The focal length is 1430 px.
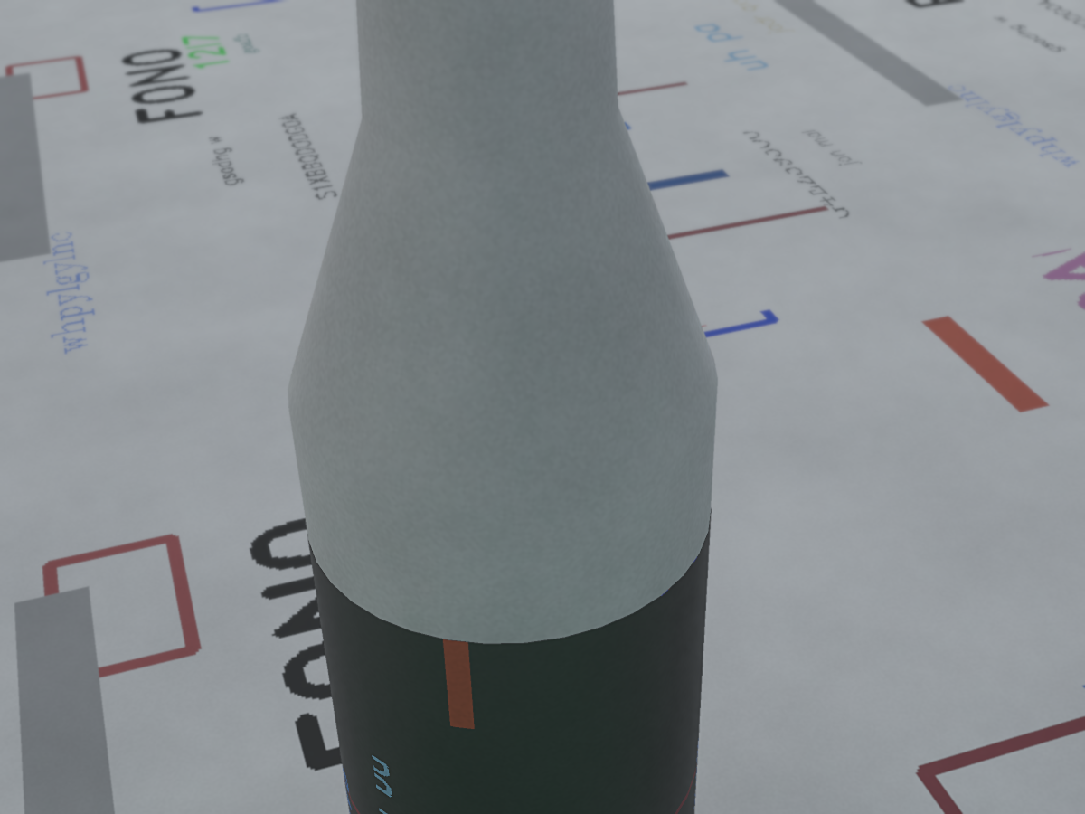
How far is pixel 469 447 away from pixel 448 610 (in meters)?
0.025

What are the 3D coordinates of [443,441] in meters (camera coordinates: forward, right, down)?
(0.174, -0.012, 0.004)

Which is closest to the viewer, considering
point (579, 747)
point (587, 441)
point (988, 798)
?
point (587, 441)

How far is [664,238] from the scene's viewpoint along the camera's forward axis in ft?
0.609

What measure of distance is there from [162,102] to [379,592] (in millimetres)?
501

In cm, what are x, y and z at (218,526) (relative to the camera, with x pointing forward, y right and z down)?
(39.2, -8.9, 3.3)

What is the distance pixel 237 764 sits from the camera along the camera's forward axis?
0.322 m

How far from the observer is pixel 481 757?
202 mm

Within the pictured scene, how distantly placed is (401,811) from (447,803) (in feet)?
0.034

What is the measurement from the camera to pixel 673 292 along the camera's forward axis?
0.185 meters

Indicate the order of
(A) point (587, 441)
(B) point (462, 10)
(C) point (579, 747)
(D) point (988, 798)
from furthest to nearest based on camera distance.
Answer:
(D) point (988, 798) > (C) point (579, 747) > (A) point (587, 441) > (B) point (462, 10)

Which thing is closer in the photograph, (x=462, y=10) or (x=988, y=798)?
(x=462, y=10)

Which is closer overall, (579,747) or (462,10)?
(462,10)

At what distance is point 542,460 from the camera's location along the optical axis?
17.5 cm

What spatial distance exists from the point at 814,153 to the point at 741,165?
0.105ft

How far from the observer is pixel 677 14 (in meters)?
0.719

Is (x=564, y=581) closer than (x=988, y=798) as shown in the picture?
Yes

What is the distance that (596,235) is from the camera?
0.172 meters

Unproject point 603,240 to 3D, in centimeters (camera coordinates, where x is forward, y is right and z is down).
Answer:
(17.2, 0.7, -2.0)

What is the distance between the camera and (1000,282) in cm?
49.2

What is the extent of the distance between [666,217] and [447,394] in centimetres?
37.6

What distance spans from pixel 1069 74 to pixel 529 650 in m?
0.543

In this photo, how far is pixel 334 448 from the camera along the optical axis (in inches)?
7.19
